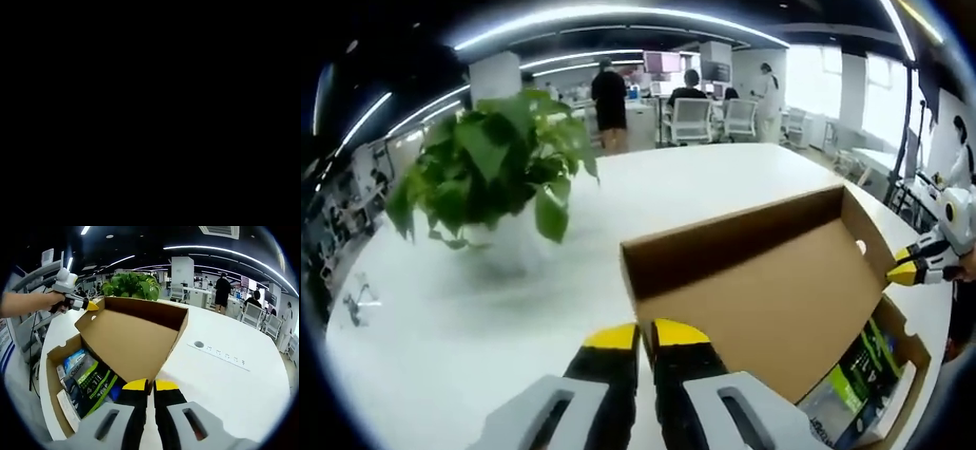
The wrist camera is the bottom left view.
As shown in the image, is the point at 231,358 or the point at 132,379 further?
the point at 231,358

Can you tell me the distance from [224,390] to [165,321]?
0.249 m

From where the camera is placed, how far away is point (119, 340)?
0.210 m

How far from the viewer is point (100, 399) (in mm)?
128

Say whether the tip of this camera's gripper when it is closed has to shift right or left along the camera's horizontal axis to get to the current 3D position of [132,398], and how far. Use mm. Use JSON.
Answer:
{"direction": "left", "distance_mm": 26}

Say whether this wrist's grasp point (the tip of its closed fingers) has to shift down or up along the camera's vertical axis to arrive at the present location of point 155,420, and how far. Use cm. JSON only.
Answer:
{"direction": "down", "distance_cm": 11.7}

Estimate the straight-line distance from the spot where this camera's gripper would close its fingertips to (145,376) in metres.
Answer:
0.032

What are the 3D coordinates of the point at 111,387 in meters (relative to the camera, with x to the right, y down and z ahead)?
(-0.065, 0.087, 0.143)

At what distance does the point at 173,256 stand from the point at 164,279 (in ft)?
5.304

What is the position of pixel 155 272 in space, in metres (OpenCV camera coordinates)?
(0.319, -4.005, 5.229)

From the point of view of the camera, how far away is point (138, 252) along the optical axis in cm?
357.1

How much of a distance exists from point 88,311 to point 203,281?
5501mm

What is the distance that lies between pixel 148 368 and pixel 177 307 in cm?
13.1

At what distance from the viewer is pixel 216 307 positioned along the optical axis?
6.724ft

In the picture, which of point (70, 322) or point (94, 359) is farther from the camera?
point (70, 322)

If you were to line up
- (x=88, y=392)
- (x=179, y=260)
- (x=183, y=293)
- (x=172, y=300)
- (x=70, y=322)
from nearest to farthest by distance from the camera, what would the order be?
(x=88, y=392)
(x=70, y=322)
(x=183, y=293)
(x=172, y=300)
(x=179, y=260)

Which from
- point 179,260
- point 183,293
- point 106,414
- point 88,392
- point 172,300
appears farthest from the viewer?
point 179,260

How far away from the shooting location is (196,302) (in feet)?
8.564

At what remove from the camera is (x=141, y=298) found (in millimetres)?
519

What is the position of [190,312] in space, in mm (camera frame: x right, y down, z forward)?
(305, -177, 673)

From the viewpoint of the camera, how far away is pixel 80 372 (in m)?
0.188

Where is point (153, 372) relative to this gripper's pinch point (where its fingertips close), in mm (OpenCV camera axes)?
(-5, 5, 26)

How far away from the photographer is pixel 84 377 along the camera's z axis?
0.567 feet

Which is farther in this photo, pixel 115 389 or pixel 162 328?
pixel 162 328

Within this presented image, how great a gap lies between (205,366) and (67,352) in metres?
0.459

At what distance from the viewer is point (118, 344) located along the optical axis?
0.204 metres

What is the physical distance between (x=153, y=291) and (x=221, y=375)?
0.518m
